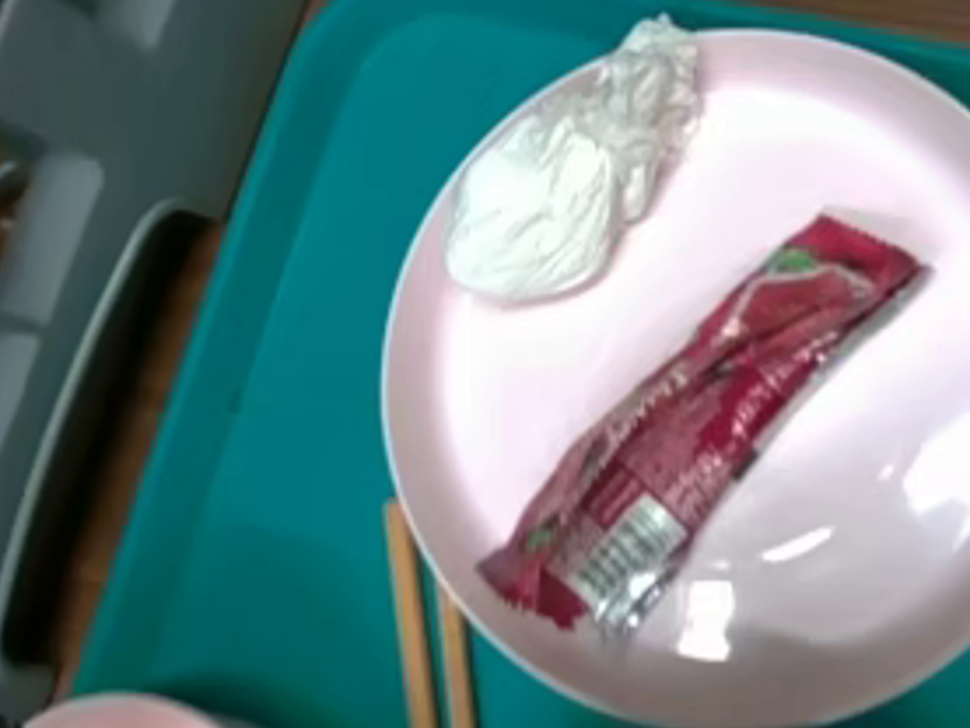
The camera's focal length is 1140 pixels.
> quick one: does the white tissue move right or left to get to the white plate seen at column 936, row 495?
right
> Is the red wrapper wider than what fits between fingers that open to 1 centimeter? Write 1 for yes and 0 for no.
1
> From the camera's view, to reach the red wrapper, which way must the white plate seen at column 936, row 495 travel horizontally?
left
